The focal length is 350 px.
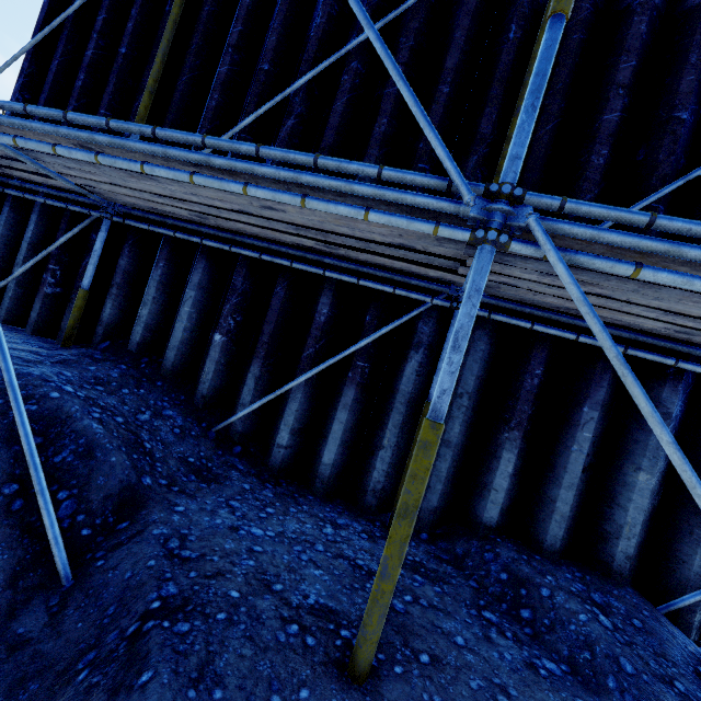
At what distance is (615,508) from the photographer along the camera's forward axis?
2854 mm

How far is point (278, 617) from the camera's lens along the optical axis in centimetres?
176

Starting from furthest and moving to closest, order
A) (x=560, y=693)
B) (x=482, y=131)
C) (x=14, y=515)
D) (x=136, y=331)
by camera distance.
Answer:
(x=136, y=331) → (x=482, y=131) → (x=14, y=515) → (x=560, y=693)

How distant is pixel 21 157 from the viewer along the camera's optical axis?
309 cm

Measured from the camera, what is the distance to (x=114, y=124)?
6.99ft

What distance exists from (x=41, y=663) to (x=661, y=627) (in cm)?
364

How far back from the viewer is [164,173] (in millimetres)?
2025

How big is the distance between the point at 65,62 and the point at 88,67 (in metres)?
0.46

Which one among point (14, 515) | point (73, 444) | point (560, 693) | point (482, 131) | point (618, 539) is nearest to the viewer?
point (560, 693)

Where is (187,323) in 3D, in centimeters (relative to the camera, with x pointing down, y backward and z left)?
(-29, -381, 177)

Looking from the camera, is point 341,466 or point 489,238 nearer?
point 489,238

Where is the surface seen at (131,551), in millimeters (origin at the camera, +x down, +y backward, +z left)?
(1158, -2020, 1259)

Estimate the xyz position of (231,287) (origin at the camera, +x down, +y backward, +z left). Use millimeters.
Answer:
(-666, -3707, 1257)

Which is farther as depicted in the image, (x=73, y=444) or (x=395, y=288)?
(x=395, y=288)

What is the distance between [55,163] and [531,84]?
12.5 ft

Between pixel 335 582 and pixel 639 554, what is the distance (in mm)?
2504

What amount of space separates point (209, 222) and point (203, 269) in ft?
1.78

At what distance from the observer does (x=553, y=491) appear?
2934mm

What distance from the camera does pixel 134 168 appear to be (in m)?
2.08

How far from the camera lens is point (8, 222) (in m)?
4.50

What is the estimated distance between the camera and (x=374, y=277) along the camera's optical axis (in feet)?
11.3

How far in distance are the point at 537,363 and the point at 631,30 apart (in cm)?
306
